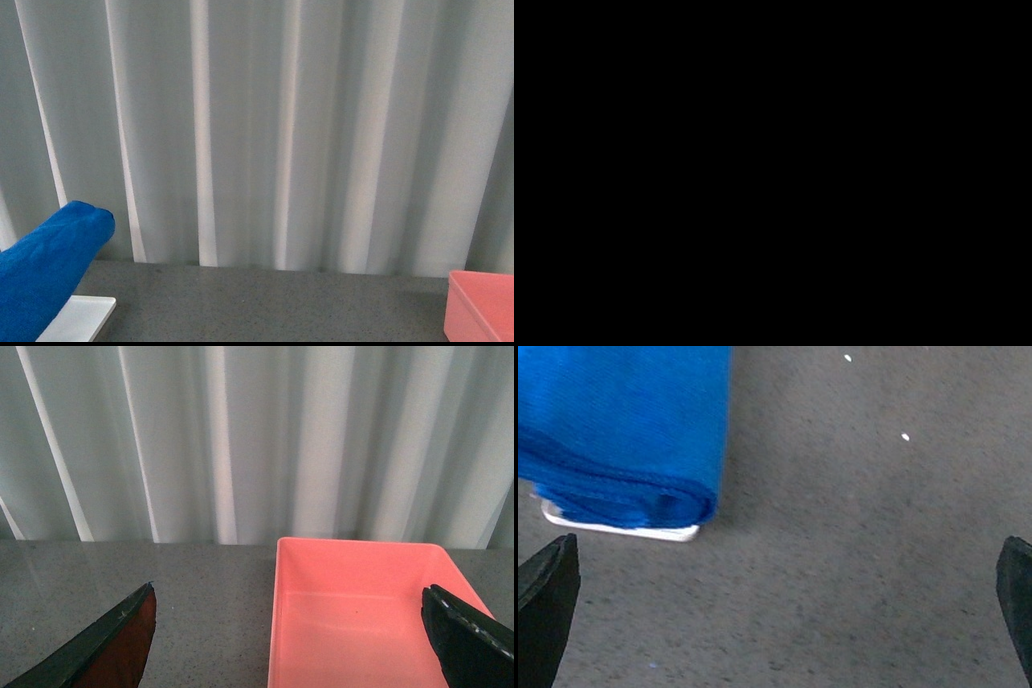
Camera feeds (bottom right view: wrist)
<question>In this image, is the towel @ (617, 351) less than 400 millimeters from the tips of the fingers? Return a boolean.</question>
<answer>True</answer>
